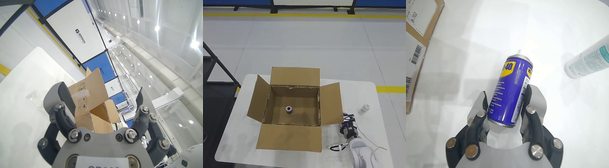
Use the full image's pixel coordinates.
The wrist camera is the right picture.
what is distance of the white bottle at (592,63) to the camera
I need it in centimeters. Roughly 11.6 cm
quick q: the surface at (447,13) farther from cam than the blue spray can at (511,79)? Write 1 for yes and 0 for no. 1
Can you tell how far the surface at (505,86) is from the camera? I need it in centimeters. Roughly 10.4 cm
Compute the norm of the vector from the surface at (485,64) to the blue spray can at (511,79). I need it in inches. Roughly 3.1 in
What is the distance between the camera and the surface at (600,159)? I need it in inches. Roughly 5.6 in
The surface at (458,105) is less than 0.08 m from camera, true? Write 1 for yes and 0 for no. 0
